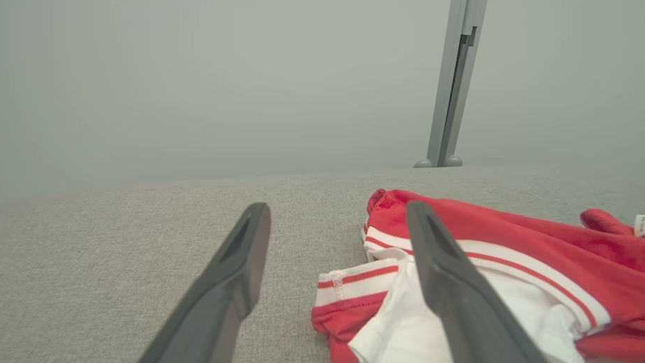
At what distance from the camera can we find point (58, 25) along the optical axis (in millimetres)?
572

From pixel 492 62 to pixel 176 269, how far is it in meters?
0.657

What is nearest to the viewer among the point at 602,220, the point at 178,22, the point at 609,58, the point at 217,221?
the point at 602,220

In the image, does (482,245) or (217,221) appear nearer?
(482,245)

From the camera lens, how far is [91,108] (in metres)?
0.641

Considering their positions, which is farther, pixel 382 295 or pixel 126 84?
pixel 126 84

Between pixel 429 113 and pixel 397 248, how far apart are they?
0.514 metres

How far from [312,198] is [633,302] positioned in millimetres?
269

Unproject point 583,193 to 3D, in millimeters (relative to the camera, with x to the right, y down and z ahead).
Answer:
(285, 13, 355)

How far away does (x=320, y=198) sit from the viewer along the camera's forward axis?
36.3 cm

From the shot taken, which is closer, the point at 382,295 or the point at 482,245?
the point at 382,295

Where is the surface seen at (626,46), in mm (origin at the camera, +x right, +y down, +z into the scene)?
(613, -275, 642)

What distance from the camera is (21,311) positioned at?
240 mm

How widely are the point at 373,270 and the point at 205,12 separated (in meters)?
0.553

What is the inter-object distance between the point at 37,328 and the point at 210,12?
513mm

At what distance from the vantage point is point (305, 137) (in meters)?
0.696

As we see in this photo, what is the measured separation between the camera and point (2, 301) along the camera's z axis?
0.821ft

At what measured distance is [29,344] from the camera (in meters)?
0.216

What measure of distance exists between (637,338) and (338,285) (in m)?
0.154

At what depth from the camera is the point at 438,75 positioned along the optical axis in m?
0.653

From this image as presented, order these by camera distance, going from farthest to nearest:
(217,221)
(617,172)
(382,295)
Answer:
(617,172), (217,221), (382,295)

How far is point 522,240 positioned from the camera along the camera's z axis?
18.8cm

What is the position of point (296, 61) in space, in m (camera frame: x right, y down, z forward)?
(-0.046, -0.213, 0.624)
